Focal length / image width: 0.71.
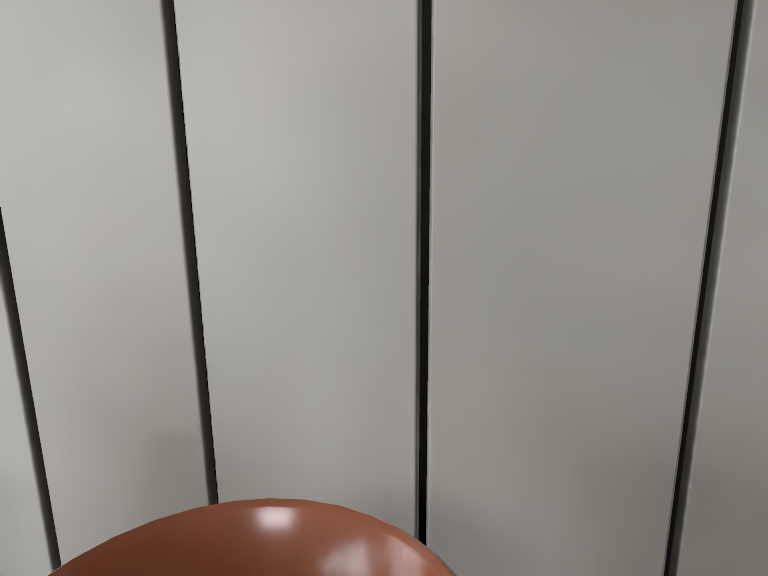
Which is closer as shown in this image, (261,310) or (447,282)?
(447,282)

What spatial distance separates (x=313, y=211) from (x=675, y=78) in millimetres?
164

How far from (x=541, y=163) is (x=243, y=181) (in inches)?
5.47

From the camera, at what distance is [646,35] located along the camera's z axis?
0.222 metres

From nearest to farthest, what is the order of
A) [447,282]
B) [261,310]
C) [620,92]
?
1. [620,92]
2. [447,282]
3. [261,310]

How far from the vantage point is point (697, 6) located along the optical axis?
0.217 metres

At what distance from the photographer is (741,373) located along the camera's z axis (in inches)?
9.71

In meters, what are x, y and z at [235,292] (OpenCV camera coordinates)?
(-0.076, 0.002, 0.280)

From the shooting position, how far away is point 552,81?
232mm

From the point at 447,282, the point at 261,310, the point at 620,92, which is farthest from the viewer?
the point at 261,310

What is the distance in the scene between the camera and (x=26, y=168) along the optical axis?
11.24 inches

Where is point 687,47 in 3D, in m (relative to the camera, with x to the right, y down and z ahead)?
(0.121, -0.096, 0.220)

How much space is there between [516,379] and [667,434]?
7.4cm

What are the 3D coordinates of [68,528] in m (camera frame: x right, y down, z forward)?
(-0.193, 0.147, 0.338)

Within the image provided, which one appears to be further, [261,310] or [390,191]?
[261,310]

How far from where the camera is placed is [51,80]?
27.2cm

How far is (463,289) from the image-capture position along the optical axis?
0.851 ft

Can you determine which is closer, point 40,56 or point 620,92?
point 620,92

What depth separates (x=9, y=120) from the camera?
281 millimetres

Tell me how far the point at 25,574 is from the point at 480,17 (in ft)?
1.374

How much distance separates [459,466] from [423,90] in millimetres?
185

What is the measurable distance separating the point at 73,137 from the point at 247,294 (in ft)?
0.385

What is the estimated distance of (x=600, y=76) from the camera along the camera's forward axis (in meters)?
0.228
